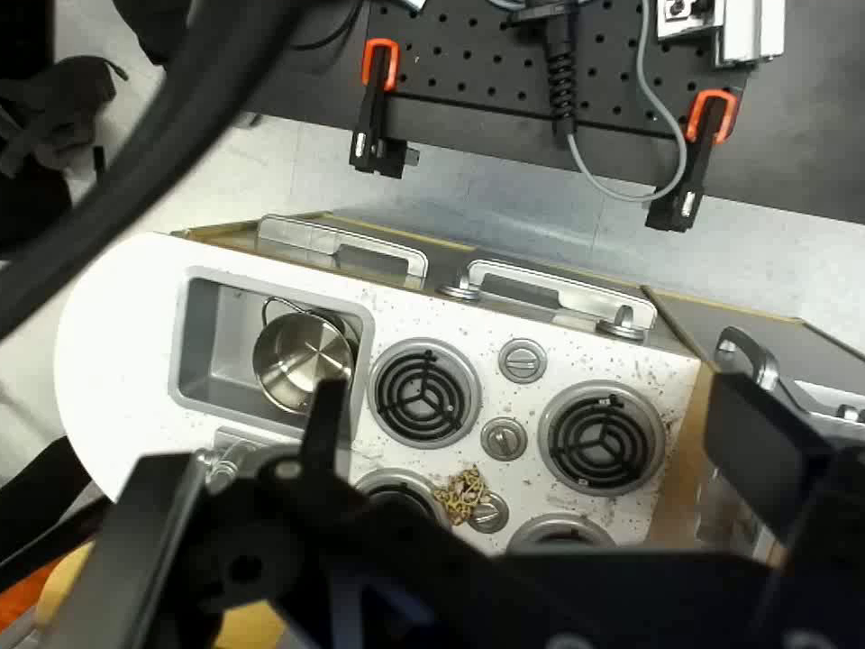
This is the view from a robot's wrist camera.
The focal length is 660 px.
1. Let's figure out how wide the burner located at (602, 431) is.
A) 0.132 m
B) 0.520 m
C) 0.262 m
A) 0.132 m
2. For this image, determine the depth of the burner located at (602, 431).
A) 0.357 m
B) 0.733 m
B) 0.733 m
